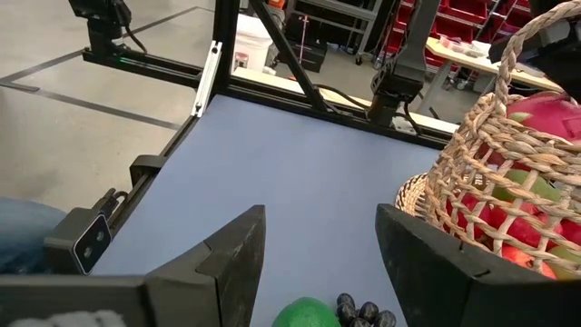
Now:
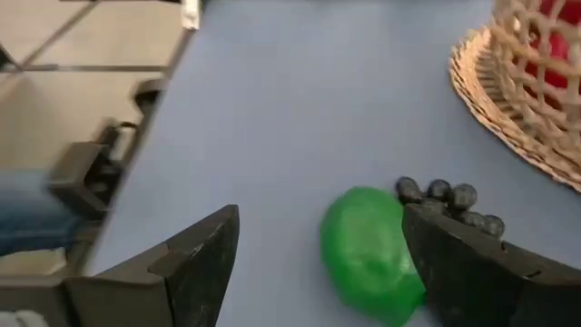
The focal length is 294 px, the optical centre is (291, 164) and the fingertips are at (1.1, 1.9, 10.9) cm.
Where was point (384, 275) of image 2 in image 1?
out of view
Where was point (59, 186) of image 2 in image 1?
[54, 246]
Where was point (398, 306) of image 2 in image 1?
out of view
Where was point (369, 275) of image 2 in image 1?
out of view
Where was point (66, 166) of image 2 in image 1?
[65, 229]
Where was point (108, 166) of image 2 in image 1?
[100, 233]
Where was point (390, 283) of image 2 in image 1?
out of view
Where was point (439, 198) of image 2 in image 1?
[368, 319]
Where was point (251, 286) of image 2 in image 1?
out of view
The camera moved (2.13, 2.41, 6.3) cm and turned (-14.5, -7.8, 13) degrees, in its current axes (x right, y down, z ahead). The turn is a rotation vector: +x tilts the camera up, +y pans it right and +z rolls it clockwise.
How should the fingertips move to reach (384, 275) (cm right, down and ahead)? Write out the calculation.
In image 1: out of view, so can't triangulate
Depth ~ 15.9 cm
Right of the camera = (x - centre x) * depth / focal length = (384 - 291) * 15.9 / 294 = 5.0 cm
Down from the camera = (y - centre y) * depth / focal length = (275 - 164) * 15.9 / 294 = 6.0 cm
Offset = (right, down, depth) - fingertips = (5.0, 6.0, 15.9) - (1.1, 1.9, 10.9) = (3.9, 4.1, 5.0) cm
If I closed now, would that point be between the fingertips? no
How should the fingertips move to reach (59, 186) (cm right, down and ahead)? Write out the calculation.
In image 1: (54, 246)
Lens distortion: small
Without the rotation = (54, 246) rotated by (14.5, 7.8, -13) degrees = (136, 206)
Disparity in x = 136 - 59 = 77 px
Pixels from centre = 136 - 291 = -155 px
Depth = (focal length * move right - pixels from centre * move ahead) / disparity = (294 * 2.13 - (-155) * 6.3) / 77 = (626.22 - (-976.5)) / 77 = 1602.72 / 77 = 20.8 cm
Right of the camera ~ -16.6 cm
Down from the camera ~ 1.6 cm
Offset = (right, down, depth) - fingertips = (-16.6, 1.6, 20.8) - (1.1, 1.9, 10.9) = (-17.7, -0.3, 9.9) cm
If I closed now, would that point be between the fingertips? no
